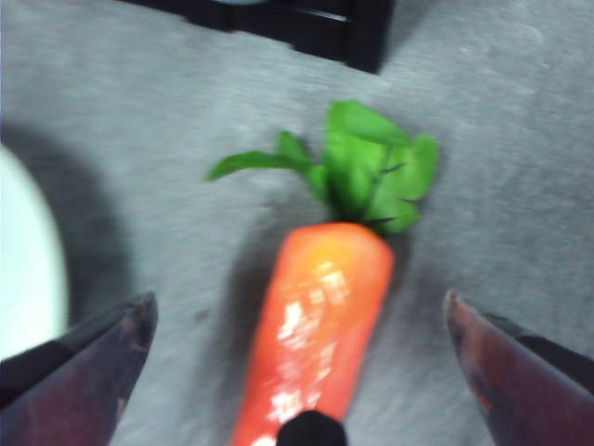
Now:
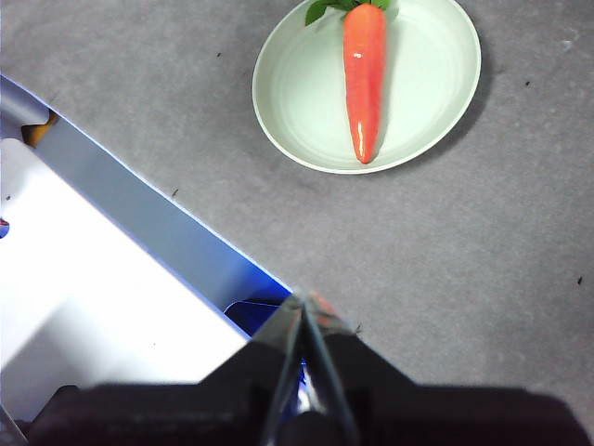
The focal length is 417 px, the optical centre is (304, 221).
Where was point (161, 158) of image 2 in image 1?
out of view
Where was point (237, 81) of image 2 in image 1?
out of view
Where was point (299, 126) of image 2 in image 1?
out of view
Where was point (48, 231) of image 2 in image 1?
out of view
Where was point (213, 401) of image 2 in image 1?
on the gripper
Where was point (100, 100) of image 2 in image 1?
out of view
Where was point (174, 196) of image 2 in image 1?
out of view
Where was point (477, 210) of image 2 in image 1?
out of view
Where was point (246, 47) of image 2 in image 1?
out of view
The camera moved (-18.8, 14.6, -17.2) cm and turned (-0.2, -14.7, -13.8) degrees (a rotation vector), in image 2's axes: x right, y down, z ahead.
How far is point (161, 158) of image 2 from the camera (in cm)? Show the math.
Same point in image 1: out of view, so can't triangulate
Depth by eye ~ 42.1 cm
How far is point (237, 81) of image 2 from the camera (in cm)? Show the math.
Same point in image 1: out of view, so can't triangulate
Depth by eye ~ 42.6 cm
